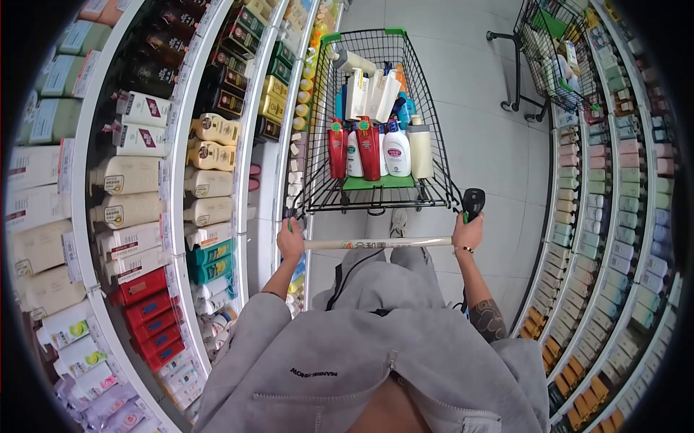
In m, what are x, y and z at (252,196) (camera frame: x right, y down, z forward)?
(-0.505, -0.123, 1.107)

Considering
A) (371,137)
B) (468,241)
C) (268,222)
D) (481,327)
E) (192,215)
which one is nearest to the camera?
(481,327)

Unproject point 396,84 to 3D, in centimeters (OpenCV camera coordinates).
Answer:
(19.0, -53.8, 75.0)

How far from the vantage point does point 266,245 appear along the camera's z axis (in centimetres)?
108.6

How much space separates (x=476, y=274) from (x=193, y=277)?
83.7 cm

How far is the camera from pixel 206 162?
22.84 inches

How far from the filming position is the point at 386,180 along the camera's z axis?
2.762 feet

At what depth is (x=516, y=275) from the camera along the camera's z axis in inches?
55.35

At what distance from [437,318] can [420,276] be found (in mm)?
225

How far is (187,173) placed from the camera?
0.565 meters

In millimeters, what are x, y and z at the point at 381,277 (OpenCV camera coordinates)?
(79, 135, 513)

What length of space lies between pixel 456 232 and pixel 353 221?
3.478 ft

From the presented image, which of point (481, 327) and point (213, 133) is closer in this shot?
point (481, 327)

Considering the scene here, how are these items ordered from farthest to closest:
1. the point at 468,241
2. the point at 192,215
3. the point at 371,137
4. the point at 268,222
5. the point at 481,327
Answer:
the point at 268,222 > the point at 371,137 > the point at 192,215 > the point at 468,241 > the point at 481,327

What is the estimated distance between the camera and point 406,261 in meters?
0.660

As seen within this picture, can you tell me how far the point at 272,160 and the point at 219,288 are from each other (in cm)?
64.8

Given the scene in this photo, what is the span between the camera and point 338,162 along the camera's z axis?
88.7cm

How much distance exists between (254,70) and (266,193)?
0.604 meters

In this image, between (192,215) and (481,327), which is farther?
(192,215)

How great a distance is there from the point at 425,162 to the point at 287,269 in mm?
602

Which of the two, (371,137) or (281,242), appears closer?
(281,242)

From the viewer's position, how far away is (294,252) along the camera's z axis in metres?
0.588

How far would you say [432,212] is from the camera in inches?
56.87
